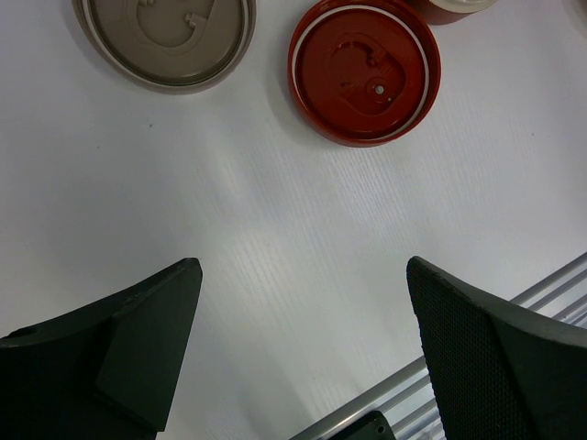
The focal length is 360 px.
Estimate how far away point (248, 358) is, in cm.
30.8
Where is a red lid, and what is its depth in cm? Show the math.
Position in the image: (363, 68)
Edges: (288, 73), (439, 73)
Apparent size = 439 − 288 = 151 px
Physical size ≈ 11.5 cm
Depth = focal length × physical size ÷ apparent size = 360 × 11.5 ÷ 151 = 27.4 cm
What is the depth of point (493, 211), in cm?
35.7
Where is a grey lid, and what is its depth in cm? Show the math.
Position in the image: (171, 43)
Edges: (97, 44), (247, 44)
Apparent size = 247 − 97 = 150 px
Physical size ≈ 10.0 cm
Depth = focal length × physical size ÷ apparent size = 360 × 10.0 ÷ 150 = 24.0 cm
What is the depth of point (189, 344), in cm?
29.2
